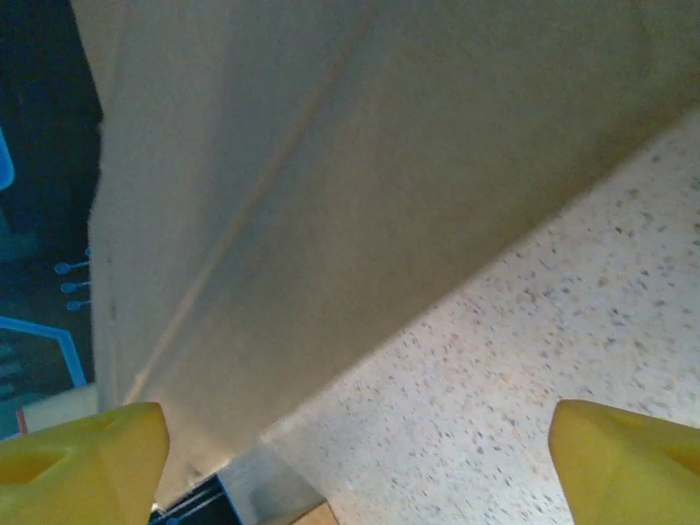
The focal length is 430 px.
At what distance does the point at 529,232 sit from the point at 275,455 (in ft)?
1.360

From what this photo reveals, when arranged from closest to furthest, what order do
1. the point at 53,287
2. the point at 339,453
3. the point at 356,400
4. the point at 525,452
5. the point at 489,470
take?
the point at 525,452 < the point at 489,470 < the point at 356,400 < the point at 339,453 < the point at 53,287

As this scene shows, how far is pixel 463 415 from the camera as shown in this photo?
218 millimetres

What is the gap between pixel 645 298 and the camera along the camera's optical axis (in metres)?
0.136

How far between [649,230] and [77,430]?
0.157 m

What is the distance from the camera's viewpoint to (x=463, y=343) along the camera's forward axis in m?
0.204

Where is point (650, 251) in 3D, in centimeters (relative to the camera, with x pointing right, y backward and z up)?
(9.3, -13.2, 0.5)

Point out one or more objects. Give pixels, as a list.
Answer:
- cardboard (328, 142)

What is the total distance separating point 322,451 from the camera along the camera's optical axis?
14.56 inches

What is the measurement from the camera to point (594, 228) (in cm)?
14.2

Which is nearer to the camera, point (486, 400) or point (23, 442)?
point (23, 442)

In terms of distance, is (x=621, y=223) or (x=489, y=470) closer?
(x=621, y=223)

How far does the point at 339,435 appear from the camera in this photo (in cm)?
33.5

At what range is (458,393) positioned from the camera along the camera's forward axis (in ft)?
0.710

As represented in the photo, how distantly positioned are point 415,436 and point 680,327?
16.3 centimetres

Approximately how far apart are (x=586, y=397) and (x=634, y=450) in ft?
0.344

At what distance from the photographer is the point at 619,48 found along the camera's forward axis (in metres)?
0.117

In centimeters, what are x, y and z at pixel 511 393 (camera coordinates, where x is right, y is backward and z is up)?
(7.1, -19.0, -5.6)
